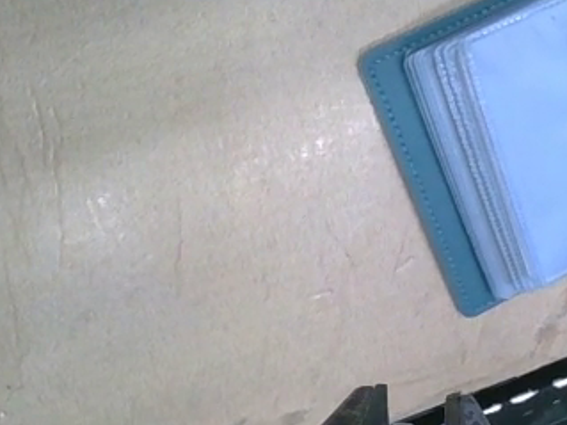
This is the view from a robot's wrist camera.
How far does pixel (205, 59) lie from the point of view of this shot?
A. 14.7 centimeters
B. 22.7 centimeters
B
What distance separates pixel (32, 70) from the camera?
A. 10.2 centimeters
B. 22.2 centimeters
B
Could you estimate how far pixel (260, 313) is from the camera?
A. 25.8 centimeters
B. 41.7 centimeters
A
